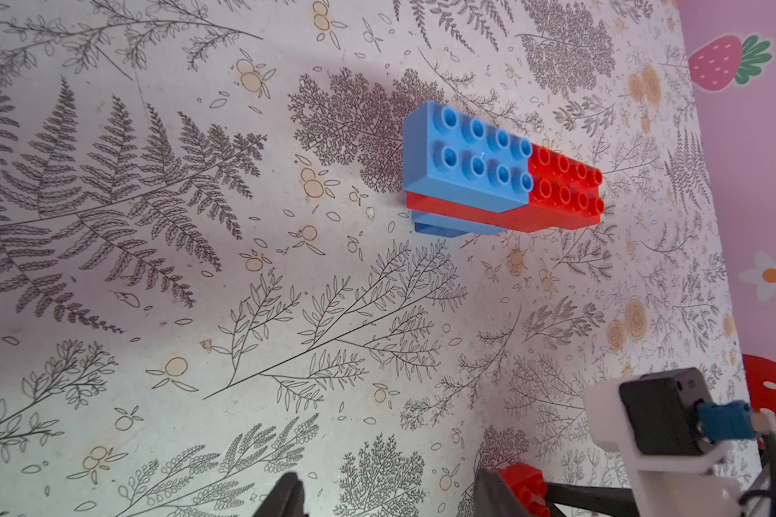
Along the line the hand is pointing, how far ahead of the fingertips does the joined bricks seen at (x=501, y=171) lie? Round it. 5 in
